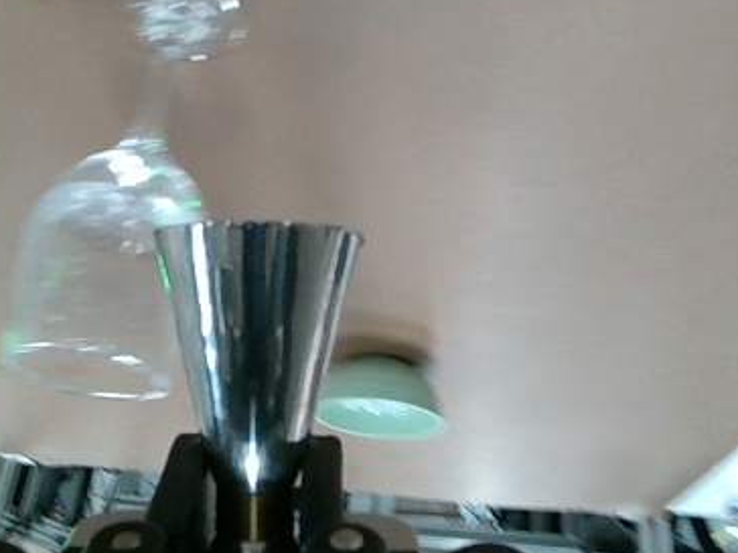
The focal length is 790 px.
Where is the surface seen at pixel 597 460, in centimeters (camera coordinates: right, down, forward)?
(30.7, 24.8, 111.4)

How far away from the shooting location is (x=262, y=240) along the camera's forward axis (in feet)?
0.435

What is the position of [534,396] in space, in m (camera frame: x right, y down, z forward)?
(0.179, 0.130, 0.890)

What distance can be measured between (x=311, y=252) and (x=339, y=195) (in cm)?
40.9

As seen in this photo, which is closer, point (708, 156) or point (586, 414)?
point (708, 156)

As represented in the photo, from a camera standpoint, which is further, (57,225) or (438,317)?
(438,317)

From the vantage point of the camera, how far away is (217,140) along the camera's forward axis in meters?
0.492

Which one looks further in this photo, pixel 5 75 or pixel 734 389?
pixel 734 389

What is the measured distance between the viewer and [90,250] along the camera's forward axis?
31.0 centimetres

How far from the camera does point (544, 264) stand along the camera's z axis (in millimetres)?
611

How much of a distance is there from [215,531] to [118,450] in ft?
4.207

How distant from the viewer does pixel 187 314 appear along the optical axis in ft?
0.459

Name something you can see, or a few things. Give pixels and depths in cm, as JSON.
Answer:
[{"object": "small steel cup", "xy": [254, 329], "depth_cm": 13.5}]

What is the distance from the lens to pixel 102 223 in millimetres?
313

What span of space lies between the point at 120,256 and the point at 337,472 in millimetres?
193

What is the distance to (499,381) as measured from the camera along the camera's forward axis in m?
0.858

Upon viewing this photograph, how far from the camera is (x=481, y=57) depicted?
40.8 centimetres

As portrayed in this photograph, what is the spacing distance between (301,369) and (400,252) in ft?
1.553
